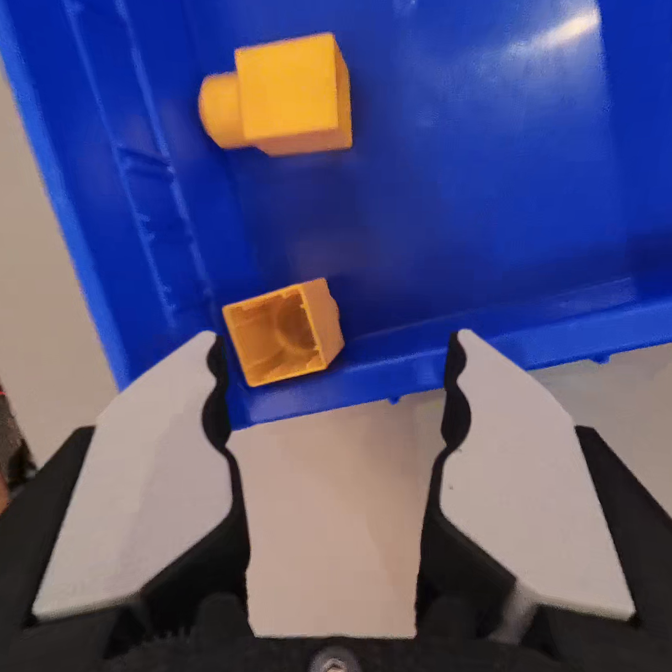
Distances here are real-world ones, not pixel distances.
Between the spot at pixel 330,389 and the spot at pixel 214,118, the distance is 0.118 m.
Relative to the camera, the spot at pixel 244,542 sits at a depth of 0.074 m.
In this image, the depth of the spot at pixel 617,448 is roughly 0.202 m.
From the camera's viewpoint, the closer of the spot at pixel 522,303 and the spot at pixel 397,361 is the spot at pixel 397,361.
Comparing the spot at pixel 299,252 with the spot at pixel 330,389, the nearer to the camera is the spot at pixel 330,389.
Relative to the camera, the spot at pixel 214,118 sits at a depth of 0.185 m.
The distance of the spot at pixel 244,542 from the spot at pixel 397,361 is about 0.102 m.
